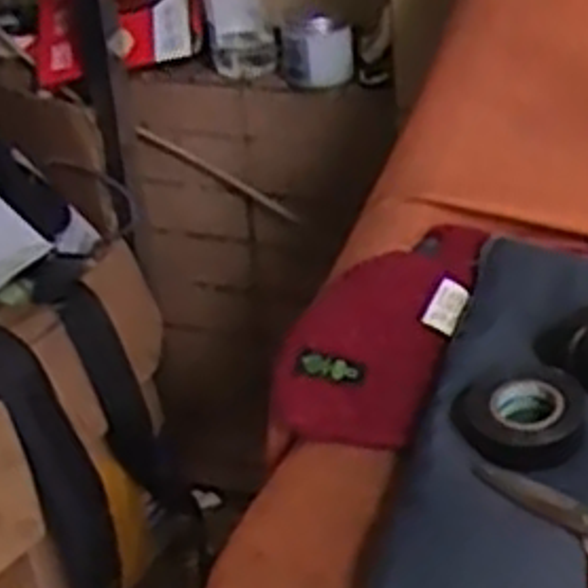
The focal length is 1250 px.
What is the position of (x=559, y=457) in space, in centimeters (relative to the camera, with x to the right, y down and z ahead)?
(13.4, 8.3, 62.3)

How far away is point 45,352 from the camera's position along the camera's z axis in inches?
41.24

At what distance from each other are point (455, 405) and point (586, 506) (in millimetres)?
107

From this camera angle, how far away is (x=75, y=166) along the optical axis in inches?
46.27

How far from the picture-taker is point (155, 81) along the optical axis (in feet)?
3.848

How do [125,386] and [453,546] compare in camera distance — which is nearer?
[453,546]

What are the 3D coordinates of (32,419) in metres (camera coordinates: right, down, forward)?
(-0.218, 0.106, 1.072)

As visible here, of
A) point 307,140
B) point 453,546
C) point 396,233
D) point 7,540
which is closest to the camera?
point 453,546

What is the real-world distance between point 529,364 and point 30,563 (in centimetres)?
53.3

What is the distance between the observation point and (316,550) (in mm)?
626

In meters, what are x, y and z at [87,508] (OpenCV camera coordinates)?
(-0.173, 0.182, 1.069)

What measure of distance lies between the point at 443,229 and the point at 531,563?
0.287 metres

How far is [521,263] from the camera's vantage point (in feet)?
2.502

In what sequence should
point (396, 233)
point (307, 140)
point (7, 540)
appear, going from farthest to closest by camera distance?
point (307, 140) > point (7, 540) > point (396, 233)

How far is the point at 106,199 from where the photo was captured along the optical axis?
1.174 meters

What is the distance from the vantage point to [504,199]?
804 mm

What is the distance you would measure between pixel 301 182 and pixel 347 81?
11.6 cm

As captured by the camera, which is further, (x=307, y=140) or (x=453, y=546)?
(x=307, y=140)

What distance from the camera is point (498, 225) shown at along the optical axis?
2.626 ft

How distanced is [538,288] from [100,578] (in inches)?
20.06

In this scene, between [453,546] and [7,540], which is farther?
[7,540]

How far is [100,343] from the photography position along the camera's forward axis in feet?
3.657

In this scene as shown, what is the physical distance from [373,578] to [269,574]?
60 mm
